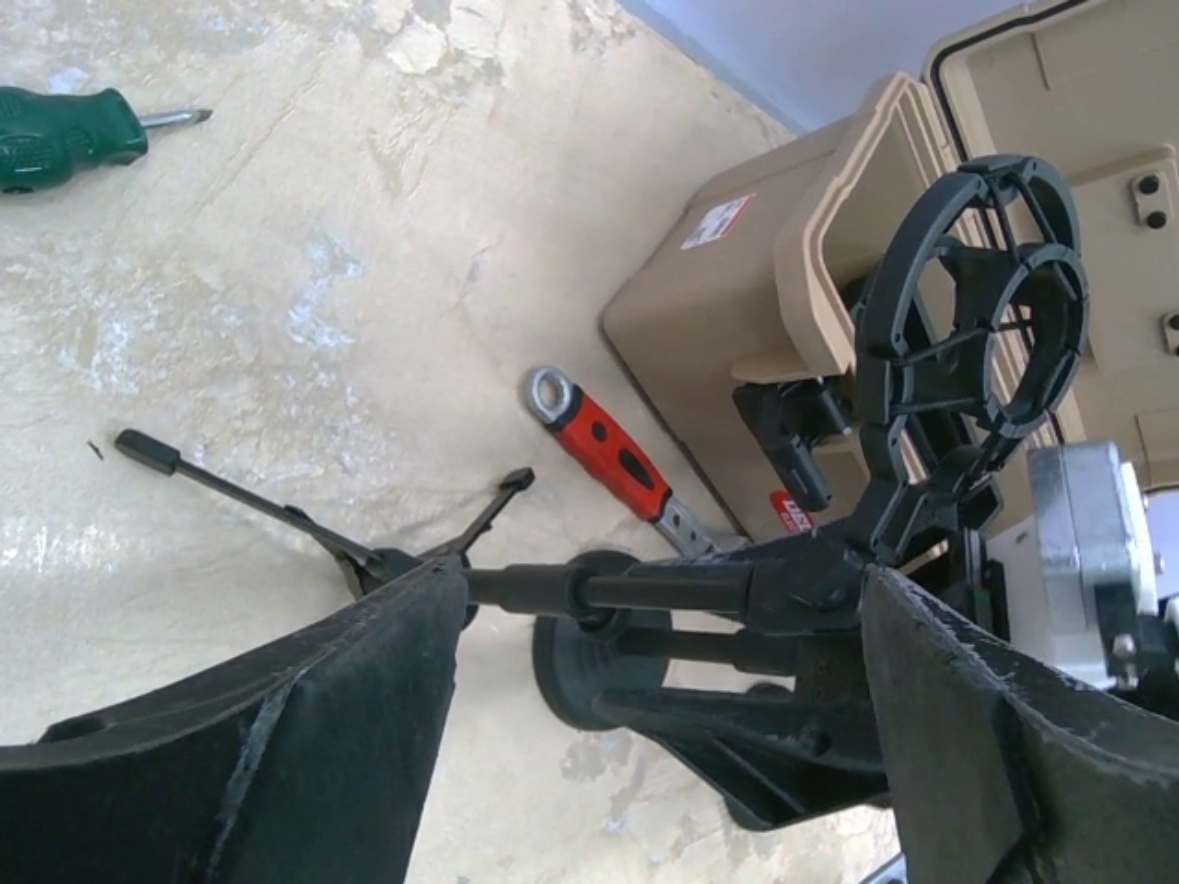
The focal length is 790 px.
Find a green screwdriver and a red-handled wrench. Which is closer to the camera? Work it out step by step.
Green screwdriver: pixel (13, 139), depth ≈ 26.2 cm
Red-handled wrench: pixel (566, 409), depth ≈ 47.5 cm
Compare the depths: 26.2 < 47.5
Answer: green screwdriver
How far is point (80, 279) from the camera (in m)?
0.30
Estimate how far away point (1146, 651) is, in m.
0.19
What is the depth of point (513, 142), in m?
0.48
